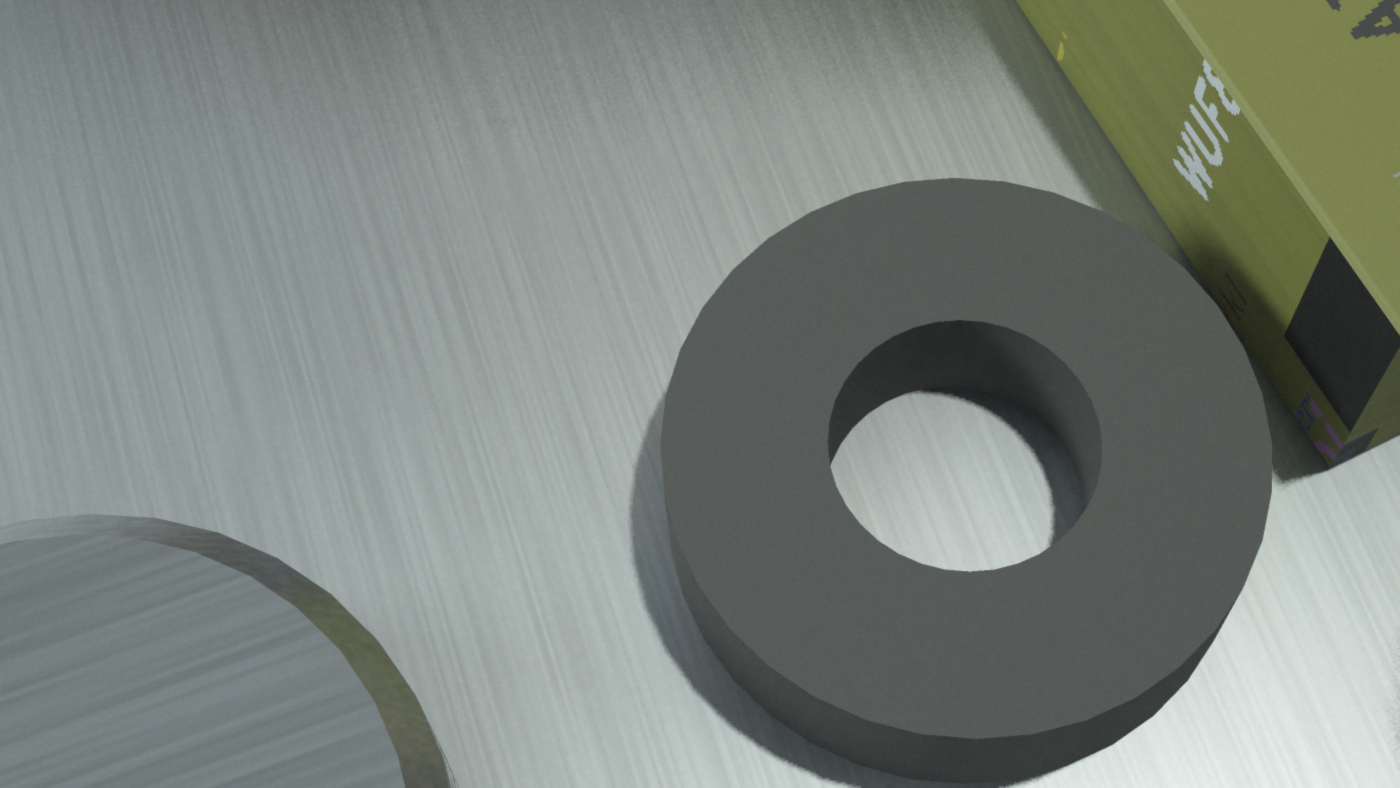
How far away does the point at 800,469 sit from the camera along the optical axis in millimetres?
264

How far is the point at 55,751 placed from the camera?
0.24 m

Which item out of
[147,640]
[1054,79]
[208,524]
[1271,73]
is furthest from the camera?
[1054,79]

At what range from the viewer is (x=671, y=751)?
27.0 centimetres

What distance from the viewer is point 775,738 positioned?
10.62 inches

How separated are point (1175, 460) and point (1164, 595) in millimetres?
17

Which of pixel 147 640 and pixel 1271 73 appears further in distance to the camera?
pixel 1271 73

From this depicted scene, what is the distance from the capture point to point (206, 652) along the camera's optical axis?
24.0cm

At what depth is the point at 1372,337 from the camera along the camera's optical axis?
255mm

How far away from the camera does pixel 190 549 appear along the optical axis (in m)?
0.24

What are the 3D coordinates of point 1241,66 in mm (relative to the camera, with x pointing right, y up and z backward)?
(63, 38, -263)

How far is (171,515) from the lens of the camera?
11.19 inches

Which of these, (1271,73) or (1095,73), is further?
(1095,73)

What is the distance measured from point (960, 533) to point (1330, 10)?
0.251 feet

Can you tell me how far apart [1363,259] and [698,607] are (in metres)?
0.09

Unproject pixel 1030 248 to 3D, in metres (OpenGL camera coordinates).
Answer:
(0.040, 0.018, -0.275)

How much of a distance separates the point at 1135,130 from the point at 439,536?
0.339 ft

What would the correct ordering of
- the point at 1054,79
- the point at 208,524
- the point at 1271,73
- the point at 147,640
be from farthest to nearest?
1. the point at 1054,79
2. the point at 208,524
3. the point at 1271,73
4. the point at 147,640

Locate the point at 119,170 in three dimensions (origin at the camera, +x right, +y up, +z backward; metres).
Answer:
(-0.078, 0.030, -0.306)

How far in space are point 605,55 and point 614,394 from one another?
51mm

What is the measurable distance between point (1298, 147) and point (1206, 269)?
3.5 cm

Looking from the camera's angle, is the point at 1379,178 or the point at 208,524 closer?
the point at 1379,178

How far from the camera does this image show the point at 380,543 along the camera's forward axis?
282 millimetres
